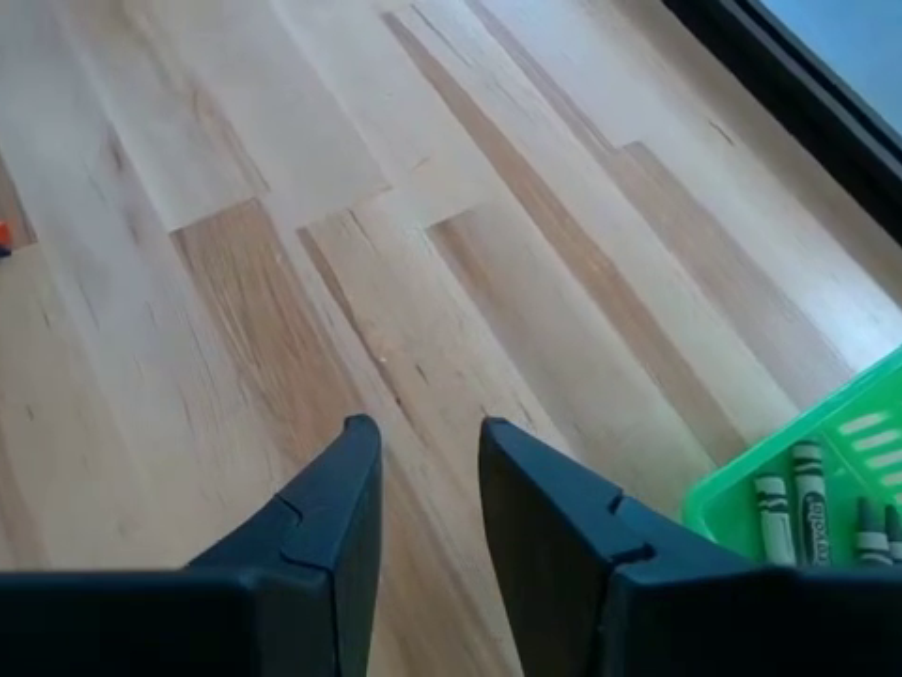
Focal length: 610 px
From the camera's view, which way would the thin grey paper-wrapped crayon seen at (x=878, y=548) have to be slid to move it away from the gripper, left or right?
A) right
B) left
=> A)
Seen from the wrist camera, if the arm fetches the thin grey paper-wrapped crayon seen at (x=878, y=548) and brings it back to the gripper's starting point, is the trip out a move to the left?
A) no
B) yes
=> A)
